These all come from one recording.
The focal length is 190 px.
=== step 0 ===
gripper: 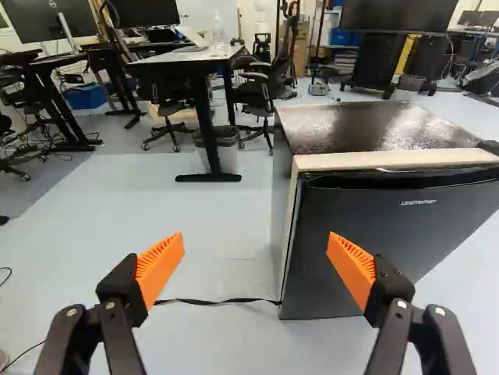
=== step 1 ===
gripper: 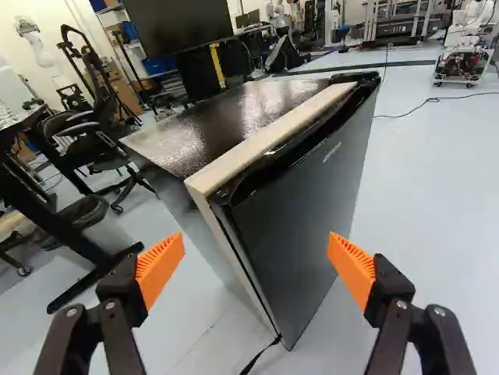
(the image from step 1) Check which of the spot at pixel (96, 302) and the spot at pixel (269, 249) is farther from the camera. The spot at pixel (96, 302)
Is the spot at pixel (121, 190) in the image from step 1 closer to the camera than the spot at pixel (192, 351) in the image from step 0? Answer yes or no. No
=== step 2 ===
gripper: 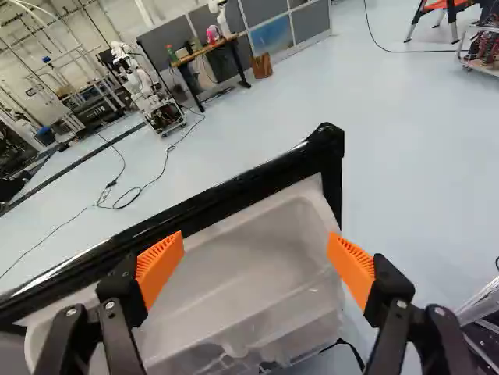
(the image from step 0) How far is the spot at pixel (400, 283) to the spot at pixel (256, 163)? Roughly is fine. 169 cm
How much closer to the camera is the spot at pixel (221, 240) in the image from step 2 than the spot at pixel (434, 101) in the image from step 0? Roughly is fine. 290 cm
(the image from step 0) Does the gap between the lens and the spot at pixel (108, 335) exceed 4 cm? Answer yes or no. Yes
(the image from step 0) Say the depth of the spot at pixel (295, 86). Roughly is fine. 387 cm
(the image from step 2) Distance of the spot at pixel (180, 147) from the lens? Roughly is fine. 236 cm
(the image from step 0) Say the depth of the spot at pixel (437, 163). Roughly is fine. 35 cm
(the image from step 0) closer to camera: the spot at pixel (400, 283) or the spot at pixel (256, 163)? The spot at pixel (400, 283)
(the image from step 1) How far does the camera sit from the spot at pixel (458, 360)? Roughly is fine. 7 cm
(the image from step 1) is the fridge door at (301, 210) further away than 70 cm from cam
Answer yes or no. No
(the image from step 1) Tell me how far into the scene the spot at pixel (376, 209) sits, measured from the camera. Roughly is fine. 108 cm
